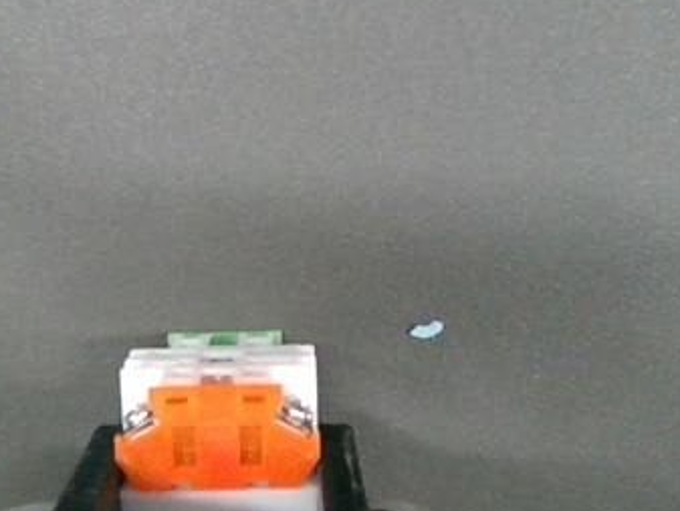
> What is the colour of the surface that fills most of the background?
The surface is grey.
> What's the z-distance of the orange block at (216, 439) from the camera, in m?
0.137 meters
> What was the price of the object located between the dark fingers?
The price cannot be determined from the photo.
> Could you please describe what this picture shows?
The picture shows a white and orange object with a green part at its far end, positioned between dark gripper fingers, with a small pale blue fleck nearby on a plain grey surface.
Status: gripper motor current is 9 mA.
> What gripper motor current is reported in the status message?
9 mA.
